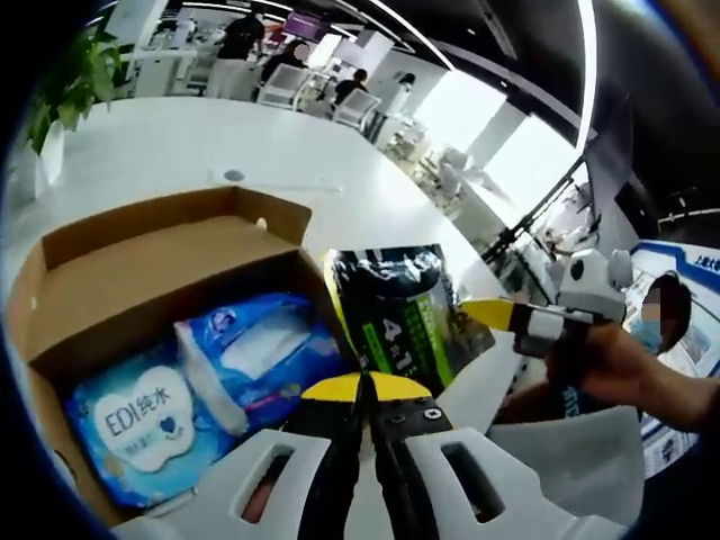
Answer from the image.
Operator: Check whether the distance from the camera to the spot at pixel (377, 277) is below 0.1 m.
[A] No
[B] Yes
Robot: A
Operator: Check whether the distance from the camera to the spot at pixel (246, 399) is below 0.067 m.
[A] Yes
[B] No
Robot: B
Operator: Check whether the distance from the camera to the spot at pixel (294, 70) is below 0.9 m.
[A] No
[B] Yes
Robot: A
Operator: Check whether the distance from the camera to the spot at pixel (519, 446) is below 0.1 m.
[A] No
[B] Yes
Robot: A
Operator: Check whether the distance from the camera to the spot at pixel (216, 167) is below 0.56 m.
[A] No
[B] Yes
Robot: B
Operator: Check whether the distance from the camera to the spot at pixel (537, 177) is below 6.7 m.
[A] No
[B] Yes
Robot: B
